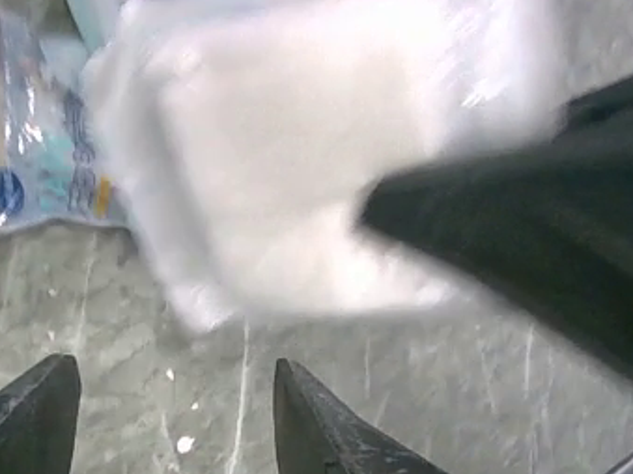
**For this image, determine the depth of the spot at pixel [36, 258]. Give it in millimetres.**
245

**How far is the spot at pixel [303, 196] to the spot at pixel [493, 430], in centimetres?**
29.7

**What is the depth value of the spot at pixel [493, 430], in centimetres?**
42.6

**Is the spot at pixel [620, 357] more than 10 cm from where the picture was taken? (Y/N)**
Y

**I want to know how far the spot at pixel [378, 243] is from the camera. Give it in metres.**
0.178

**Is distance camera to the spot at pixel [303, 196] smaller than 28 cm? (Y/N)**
Y

